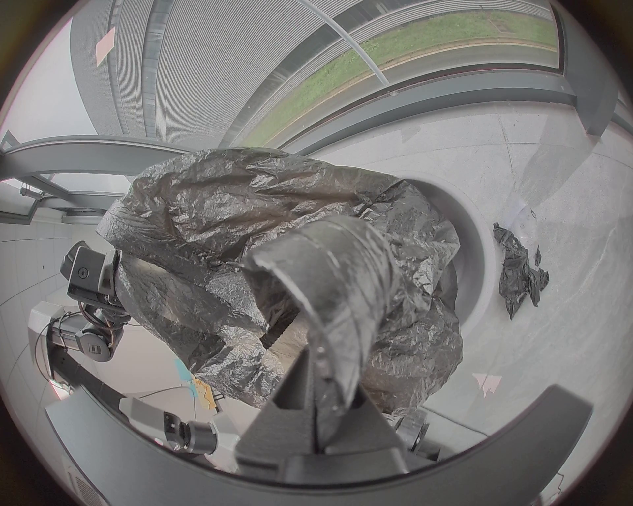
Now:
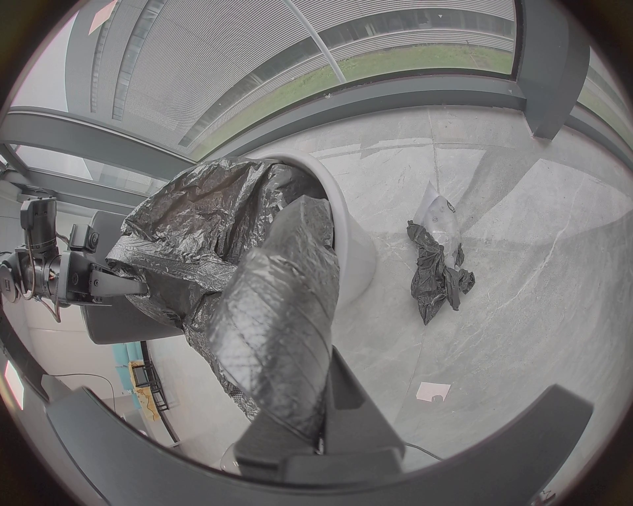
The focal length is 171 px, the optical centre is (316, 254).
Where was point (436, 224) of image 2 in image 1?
[523, 230]
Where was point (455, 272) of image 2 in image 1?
[536, 272]
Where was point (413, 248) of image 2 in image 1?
[500, 249]
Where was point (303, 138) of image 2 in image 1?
[372, 137]
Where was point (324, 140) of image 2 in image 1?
[396, 139]
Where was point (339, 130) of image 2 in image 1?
[410, 128]
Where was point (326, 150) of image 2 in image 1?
[401, 150]
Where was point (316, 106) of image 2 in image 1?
[382, 104]
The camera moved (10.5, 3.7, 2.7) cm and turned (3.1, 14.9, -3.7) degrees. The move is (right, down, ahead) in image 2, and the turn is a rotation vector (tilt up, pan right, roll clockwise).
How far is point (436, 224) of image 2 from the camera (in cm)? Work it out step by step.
Match in image 1: (523, 230)
Lens distortion: too large to triangulate
Depth by eye ≈ 21.7 cm
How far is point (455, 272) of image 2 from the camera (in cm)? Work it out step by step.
Match in image 1: (536, 272)
Lens distortion: too large to triangulate
Depth by eye ≈ 20.0 cm
